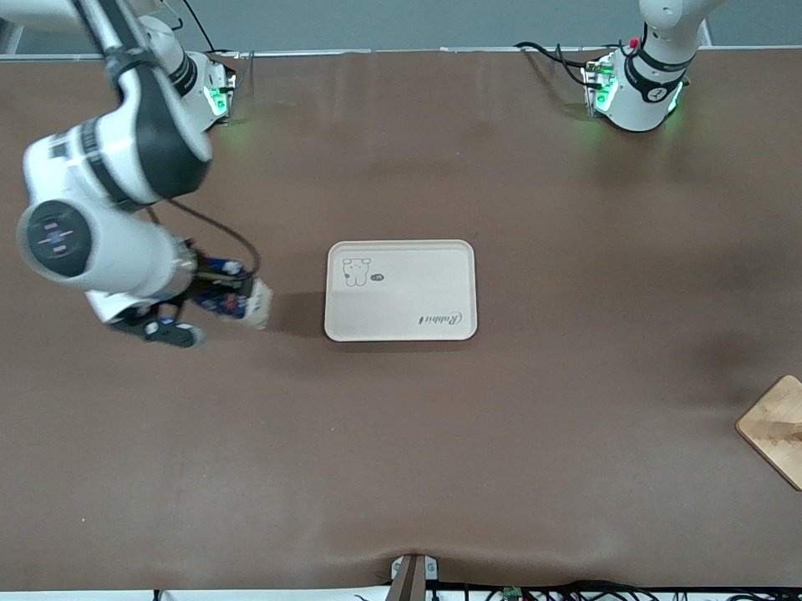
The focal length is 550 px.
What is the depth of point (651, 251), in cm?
115.6
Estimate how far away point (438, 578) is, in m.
0.947
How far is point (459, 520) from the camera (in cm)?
98.1
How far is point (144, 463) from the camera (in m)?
1.029
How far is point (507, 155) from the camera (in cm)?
124.7
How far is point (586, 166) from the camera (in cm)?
123.7
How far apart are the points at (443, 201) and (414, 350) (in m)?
0.346
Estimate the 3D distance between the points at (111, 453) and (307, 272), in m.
0.507
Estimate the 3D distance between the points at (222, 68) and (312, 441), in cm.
92.1
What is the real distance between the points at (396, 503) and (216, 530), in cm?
32.5
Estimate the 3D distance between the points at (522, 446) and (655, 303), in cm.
40.6
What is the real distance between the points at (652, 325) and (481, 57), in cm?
75.3
